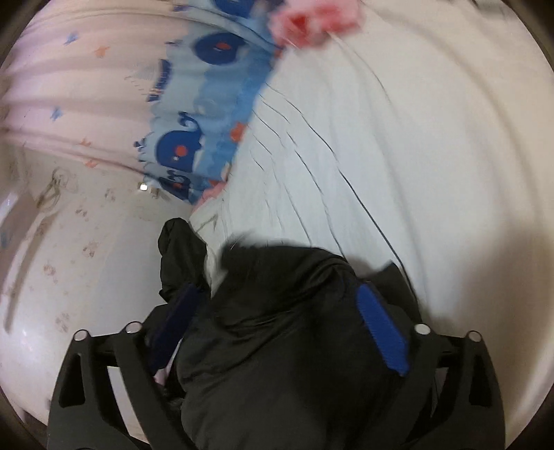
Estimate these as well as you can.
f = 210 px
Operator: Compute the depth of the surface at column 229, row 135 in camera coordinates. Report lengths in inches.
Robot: about 33.7 inches
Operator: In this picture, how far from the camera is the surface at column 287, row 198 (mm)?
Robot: about 411 millimeters
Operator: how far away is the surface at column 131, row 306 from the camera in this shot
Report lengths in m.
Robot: about 0.968 meters
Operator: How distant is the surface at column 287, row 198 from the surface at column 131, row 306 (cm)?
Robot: about 114.3 centimeters
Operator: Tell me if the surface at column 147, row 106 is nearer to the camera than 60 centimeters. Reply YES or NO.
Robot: NO
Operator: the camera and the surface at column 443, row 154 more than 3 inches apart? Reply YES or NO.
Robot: YES
